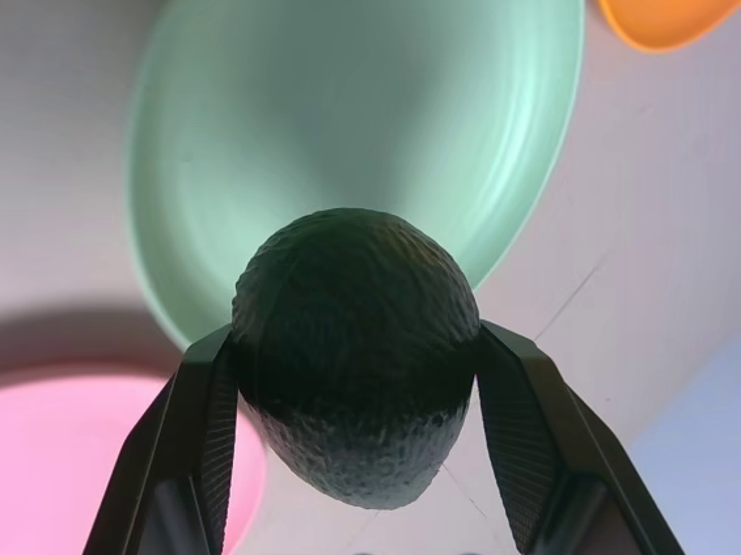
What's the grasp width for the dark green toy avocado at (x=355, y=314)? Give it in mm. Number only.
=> 49
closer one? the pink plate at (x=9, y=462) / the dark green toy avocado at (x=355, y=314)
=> dark green toy avocado
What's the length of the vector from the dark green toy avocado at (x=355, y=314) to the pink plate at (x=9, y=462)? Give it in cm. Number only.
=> 15.8
